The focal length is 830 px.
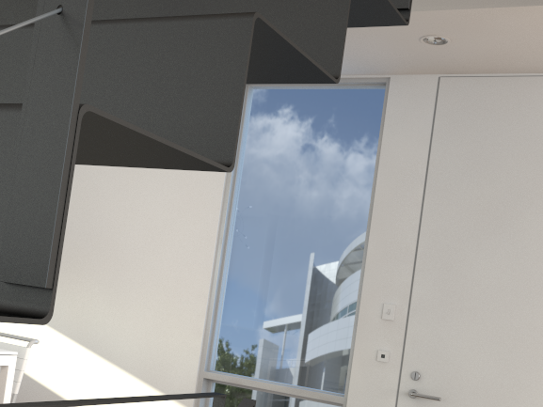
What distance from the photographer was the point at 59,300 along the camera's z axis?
15.0 feet

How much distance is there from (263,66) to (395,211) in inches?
113

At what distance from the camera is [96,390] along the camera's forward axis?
4379mm

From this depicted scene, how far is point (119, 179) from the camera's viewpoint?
4551 mm

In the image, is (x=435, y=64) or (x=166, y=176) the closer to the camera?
(x=435, y=64)

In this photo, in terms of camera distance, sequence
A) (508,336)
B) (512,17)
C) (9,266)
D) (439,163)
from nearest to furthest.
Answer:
(9,266) → (512,17) → (508,336) → (439,163)

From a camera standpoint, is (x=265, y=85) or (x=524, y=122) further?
(x=265, y=85)

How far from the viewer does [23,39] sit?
1003 millimetres

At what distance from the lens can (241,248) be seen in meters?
4.24

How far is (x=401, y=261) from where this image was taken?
150 inches

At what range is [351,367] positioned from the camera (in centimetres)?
383

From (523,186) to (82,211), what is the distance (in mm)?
2346

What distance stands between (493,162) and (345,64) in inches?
31.6

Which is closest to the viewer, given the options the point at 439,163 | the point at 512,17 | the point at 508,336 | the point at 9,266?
the point at 9,266

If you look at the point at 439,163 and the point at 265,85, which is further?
the point at 265,85

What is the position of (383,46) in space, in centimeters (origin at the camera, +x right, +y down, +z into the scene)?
(47, -66, 361)

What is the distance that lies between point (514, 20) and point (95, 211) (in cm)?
244

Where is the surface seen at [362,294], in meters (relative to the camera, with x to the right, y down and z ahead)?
(0.42, 0.42, 3.85)

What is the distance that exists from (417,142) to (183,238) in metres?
1.29

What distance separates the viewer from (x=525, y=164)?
365 cm

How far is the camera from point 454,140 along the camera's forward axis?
3801mm

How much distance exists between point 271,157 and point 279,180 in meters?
0.13

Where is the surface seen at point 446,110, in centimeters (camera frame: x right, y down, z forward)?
(78, -41, 384)
